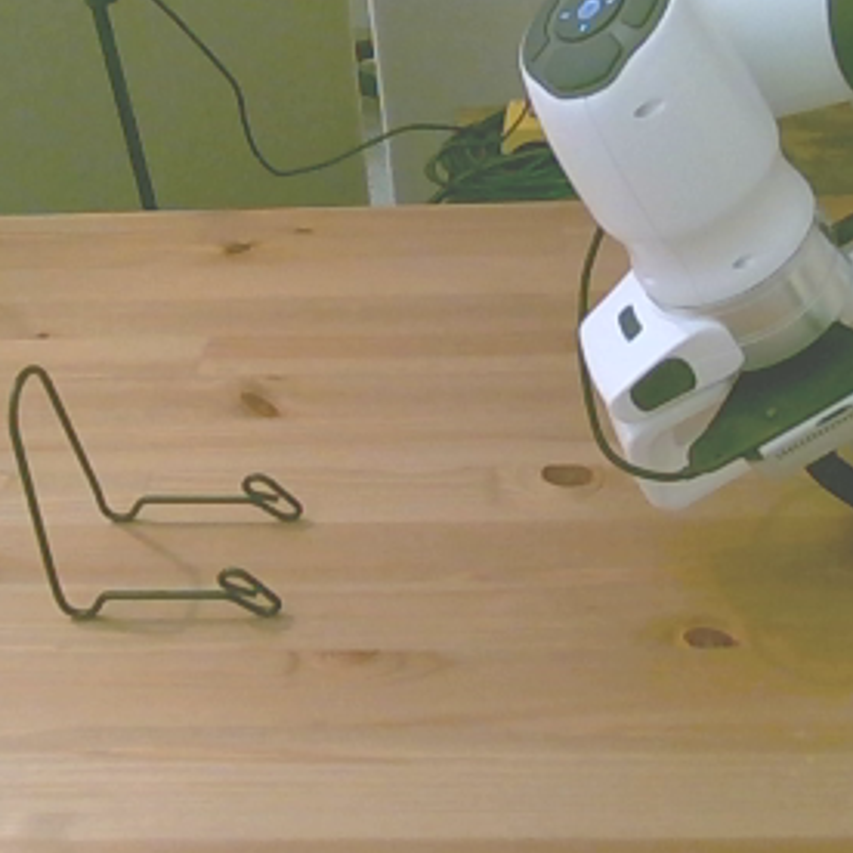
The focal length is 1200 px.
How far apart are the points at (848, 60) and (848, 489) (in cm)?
24.6
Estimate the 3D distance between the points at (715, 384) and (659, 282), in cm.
6.5
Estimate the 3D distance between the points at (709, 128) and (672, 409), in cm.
15.2
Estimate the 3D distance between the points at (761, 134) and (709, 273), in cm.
6.2
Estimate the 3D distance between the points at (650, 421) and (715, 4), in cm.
19.3
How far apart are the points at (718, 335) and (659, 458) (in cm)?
9.2
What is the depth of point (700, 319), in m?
0.53
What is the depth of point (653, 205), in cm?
48.4
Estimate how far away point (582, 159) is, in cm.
48.2
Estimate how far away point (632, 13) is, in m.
0.46
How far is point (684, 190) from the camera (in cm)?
47.9
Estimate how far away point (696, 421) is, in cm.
58.7
